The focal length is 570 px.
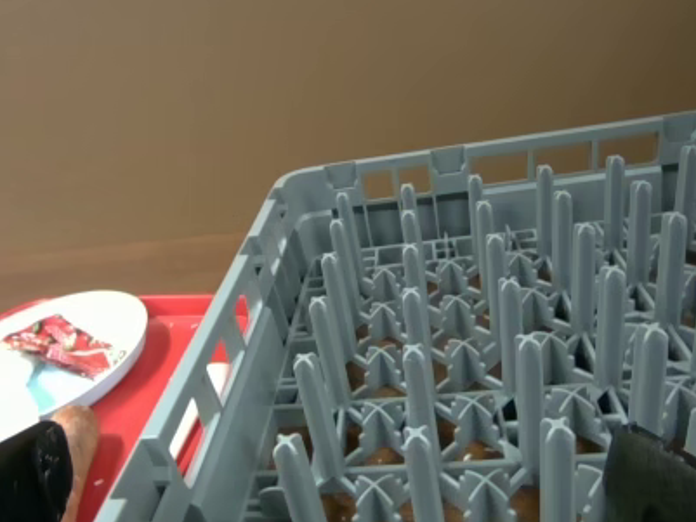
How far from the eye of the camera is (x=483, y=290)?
0.437m

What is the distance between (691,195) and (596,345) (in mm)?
153

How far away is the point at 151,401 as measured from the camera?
408 millimetres

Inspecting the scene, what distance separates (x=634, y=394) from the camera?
0.309 m

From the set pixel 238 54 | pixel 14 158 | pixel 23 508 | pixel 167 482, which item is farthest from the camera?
pixel 14 158

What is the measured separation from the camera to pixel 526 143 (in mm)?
450

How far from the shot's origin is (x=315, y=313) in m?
0.331

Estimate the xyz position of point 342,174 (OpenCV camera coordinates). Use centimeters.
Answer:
(-0.5, -7.8, 50.5)

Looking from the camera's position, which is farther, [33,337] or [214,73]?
[214,73]

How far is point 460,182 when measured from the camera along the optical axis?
489 millimetres

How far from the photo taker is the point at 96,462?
36.5 centimetres

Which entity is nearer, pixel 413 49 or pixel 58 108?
pixel 413 49

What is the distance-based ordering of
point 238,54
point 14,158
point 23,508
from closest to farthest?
point 23,508 < point 238,54 < point 14,158

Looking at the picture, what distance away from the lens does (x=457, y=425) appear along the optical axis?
32.5cm

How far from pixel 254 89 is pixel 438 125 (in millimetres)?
197

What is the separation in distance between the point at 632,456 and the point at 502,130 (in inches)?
20.61

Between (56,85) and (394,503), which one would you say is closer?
(394,503)

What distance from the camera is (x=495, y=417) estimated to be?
0.330m

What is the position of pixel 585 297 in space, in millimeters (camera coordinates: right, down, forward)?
(161, 24, 383)

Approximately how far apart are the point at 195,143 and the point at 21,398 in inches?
12.51

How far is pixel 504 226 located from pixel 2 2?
0.567 meters

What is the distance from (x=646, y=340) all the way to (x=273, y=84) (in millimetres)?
433

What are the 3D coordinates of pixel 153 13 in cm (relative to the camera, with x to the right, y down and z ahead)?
(-19.9, -25.5, 56.4)
